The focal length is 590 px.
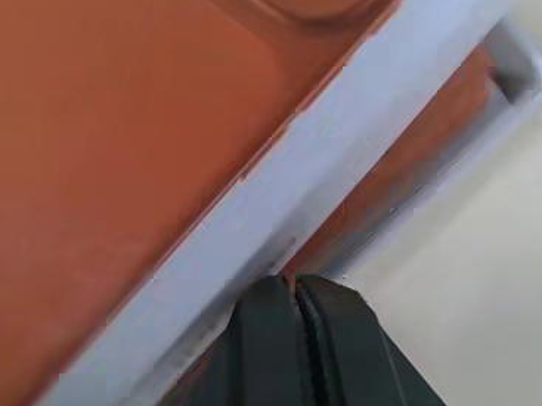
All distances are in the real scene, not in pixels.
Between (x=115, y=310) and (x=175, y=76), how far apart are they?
3.6 cm

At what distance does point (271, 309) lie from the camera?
0.241 ft

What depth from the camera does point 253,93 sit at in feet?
0.287

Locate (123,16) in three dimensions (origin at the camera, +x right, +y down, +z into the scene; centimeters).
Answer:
(-2.3, -2.9, 9.2)

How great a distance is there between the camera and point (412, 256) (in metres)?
0.135

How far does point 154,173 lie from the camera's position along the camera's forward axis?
8.6 centimetres

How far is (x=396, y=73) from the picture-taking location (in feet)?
0.285

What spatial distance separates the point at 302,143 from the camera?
0.084 metres

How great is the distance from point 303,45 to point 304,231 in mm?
28

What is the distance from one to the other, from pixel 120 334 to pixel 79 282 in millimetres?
11

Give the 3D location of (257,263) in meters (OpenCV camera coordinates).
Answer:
(-0.002, 0.009, 0.086)

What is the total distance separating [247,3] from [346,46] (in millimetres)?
17

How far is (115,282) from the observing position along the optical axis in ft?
0.269

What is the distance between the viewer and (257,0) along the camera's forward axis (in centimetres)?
9.0

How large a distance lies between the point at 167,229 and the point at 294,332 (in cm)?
2.5

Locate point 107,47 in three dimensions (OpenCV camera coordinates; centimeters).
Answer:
(-2.5, -2.4, 9.1)

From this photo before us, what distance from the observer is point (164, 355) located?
3.18 inches

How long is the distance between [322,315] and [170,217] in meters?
0.027
